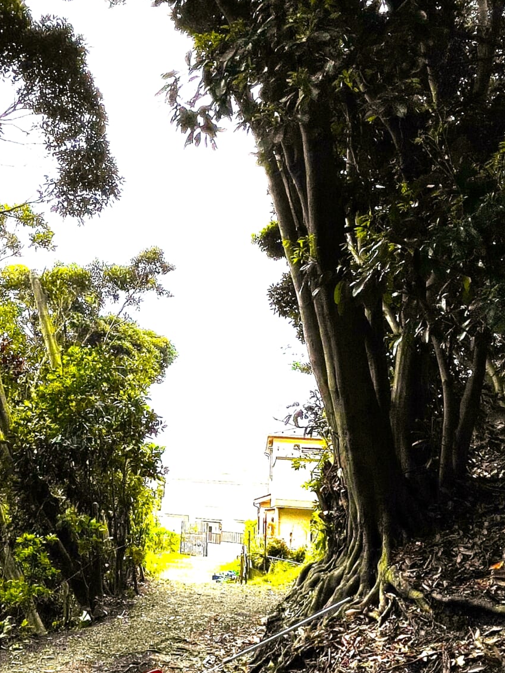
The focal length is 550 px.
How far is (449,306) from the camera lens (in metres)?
2.77

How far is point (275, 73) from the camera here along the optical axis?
10.3ft

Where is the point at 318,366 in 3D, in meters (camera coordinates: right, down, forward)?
(0.48, 0.25, 4.97)

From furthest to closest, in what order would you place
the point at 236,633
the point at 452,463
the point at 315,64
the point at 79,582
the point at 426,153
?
the point at 79,582 → the point at 236,633 → the point at 452,463 → the point at 426,153 → the point at 315,64

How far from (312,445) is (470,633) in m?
4.32

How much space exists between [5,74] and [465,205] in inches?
263

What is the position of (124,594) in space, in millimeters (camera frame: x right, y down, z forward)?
(-1877, 3586, 7537)

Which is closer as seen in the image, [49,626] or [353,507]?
[353,507]

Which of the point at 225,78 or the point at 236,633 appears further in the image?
the point at 236,633

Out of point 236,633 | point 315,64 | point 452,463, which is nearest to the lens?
point 315,64

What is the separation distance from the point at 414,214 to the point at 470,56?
2.20 m

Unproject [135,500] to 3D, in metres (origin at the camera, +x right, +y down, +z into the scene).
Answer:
(-1.76, 2.34, 7.72)

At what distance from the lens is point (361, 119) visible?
3946 mm

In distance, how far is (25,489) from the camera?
6.46 metres

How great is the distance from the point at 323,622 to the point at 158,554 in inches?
373

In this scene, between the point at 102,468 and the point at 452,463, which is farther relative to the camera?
the point at 102,468

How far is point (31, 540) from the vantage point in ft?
19.3

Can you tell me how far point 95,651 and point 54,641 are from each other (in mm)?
756

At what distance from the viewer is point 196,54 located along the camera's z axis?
3533mm

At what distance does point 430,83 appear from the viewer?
356 centimetres

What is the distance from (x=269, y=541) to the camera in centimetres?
1374

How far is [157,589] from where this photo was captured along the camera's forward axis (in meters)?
8.74

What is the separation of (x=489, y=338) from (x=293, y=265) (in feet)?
7.38
